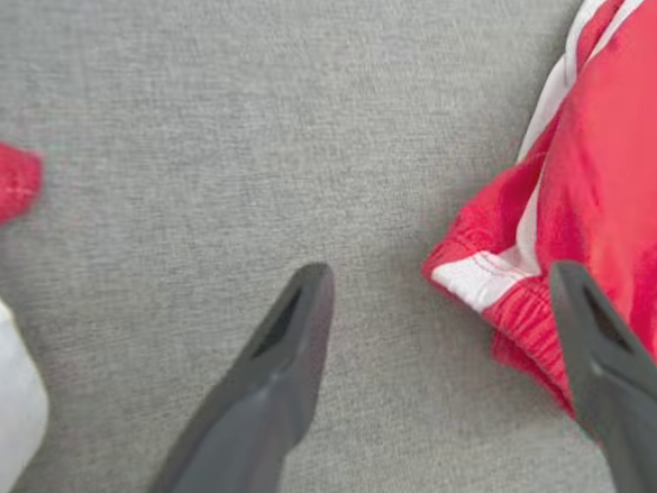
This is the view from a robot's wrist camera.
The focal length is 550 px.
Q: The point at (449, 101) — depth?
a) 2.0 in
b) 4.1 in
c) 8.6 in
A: c
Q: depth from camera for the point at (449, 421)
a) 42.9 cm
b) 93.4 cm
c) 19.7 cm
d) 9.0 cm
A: c
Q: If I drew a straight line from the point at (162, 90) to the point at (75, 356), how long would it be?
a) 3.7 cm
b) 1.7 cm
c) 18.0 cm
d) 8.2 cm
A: d
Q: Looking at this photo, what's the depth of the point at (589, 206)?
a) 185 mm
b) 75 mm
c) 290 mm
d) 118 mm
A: a
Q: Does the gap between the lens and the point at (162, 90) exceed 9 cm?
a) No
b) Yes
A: b
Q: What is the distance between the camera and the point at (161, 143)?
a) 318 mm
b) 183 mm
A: b
